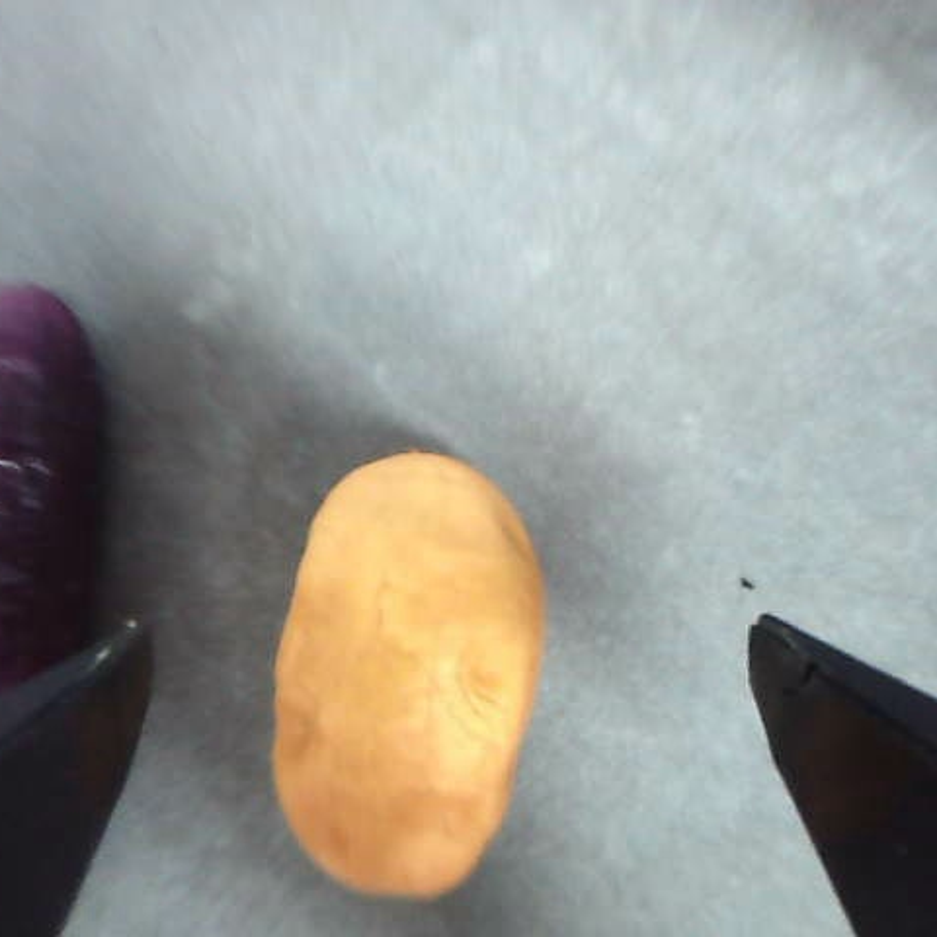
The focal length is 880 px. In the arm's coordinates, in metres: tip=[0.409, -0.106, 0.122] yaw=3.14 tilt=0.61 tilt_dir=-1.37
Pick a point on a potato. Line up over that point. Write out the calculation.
Potato: at (408, 670)
Spot straight below the gripper: (492, 660)
Offset right in the picture: about -0.016 m
Offset up in the picture: about -0.002 m
Picture right, in the arm's axes = (cos(yaw), sin(yaw)) = (cos(3.14), sin(3.14)) = (-1.000, 0.002)
Picture up, in the arm's axes = (-sin(yaw), cos(yaw)) = (-0.002, -1.000)
Move = offset right * picture right + offset up * picture up = -0.016 * (-1.000, 0.002) + (-0.002) * (-0.002, -1.000) = (0.016, 0.002) m
New position = tip + move = (0.409, -0.106) + (0.016, 0.002) = (0.425, -0.104) m
Distance to move = sqrt(0.016^2 + 0.002^2) = 0.016 m
Lined up before moving (within 0.02 m)? 0.016 < 0.02, so yes
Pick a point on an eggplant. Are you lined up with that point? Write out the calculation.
Eggplant: at (4, 500)
Spot straight below the gripper: (492, 660)
Offset right in the picture: about -0.121 m
Offset up in the picture: about 0.042 m
Picture right, in the arm's axes = (cos(yaw), sin(yaw)) = (cos(3.14), sin(3.14)) = (-1.000, 0.002)
Picture up, in the arm's axes = (-sin(yaw), cos(yaw)) = (-0.002, -1.000)
Move = offset right * picture right + offset up * picture up = -0.121 * (-1.000, 0.002) + 0.042 * (-0.002, -1.000) = (0.121, -0.042) m
New position = tip + move = (0.409, -0.106) + (0.121, -0.042) = (0.530, -0.148) m
Distance to move = sqrt(0.121^2 + (-0.042)^2) = 0.128 m
Lined up (within 0.02 m)? 0.128 >= 0.02, so no
